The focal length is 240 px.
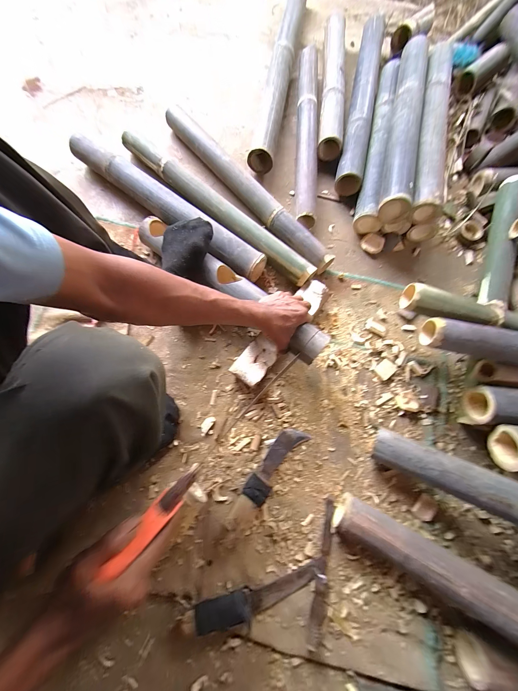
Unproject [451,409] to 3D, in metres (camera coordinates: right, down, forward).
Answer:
(0.460, 0.154, 0.585)

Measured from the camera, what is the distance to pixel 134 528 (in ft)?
0.935

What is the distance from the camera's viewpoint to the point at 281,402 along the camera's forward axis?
0.572 meters

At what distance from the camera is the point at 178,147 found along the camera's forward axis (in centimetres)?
75.1

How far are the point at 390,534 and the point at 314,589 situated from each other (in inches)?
7.41

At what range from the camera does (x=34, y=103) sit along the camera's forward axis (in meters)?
0.769

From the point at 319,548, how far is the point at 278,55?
132.9 cm

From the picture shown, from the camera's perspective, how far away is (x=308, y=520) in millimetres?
513

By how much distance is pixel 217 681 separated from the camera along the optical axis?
0.445 metres

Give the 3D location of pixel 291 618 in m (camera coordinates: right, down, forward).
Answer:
(0.061, 0.522, 0.467)

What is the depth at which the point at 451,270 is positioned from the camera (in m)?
0.692

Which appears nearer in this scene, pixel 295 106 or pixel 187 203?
pixel 187 203

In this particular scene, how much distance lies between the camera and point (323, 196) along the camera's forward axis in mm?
722

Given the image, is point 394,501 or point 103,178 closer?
point 394,501

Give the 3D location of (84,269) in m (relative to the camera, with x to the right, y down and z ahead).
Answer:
(-0.179, -0.078, 0.251)

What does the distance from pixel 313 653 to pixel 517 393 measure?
2.015 ft

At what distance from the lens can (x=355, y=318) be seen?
2.081 ft

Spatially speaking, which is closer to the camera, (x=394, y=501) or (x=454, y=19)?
(x=394, y=501)

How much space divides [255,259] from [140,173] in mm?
398

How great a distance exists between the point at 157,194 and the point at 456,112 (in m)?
0.950

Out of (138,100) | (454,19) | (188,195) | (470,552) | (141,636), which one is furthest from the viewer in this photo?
(454,19)

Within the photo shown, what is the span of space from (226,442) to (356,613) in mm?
403

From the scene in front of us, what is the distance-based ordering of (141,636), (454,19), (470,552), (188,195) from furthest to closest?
(454,19)
(188,195)
(470,552)
(141,636)
